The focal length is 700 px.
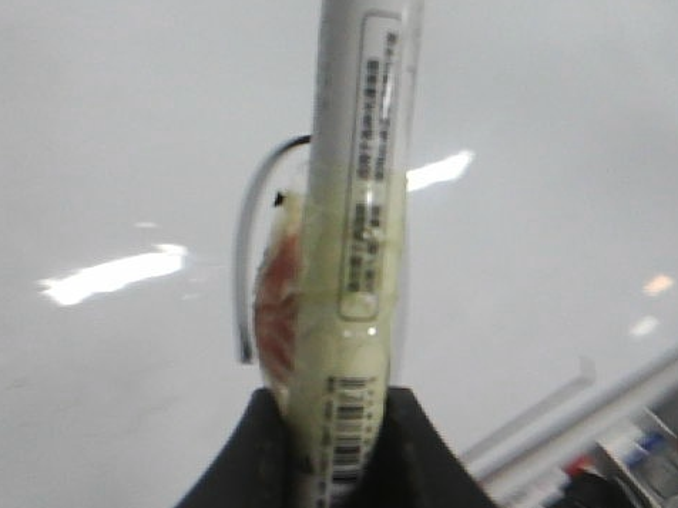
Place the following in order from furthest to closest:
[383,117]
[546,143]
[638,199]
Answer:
[638,199] → [546,143] → [383,117]

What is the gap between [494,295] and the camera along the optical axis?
356 millimetres

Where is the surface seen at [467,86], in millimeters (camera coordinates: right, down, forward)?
(64, -83, 347)

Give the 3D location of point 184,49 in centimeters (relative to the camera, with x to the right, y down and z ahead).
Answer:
(-5.7, -7.6, 25.8)

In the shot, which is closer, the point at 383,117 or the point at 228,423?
the point at 383,117

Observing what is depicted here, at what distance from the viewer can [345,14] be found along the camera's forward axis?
97mm

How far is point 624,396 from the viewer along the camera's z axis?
424 mm

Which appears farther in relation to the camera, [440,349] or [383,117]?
[440,349]

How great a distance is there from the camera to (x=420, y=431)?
9.7cm

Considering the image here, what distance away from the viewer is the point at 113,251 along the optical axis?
9.58 inches

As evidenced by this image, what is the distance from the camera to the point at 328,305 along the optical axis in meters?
0.101

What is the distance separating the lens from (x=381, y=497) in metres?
0.097

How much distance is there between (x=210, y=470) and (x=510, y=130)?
312 mm

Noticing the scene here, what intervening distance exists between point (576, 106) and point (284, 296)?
337 millimetres

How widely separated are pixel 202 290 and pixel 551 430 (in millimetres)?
220

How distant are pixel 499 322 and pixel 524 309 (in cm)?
2.1

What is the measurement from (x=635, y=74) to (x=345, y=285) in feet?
1.308

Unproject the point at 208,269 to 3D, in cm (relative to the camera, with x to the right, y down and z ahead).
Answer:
(-4.9, 0.6, 26.4)

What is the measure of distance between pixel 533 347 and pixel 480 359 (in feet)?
0.134

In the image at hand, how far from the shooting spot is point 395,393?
0.111 m

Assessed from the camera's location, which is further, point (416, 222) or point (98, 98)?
point (416, 222)

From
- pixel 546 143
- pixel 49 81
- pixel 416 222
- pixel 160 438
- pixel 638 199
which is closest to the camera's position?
pixel 49 81

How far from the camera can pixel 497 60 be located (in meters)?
0.361
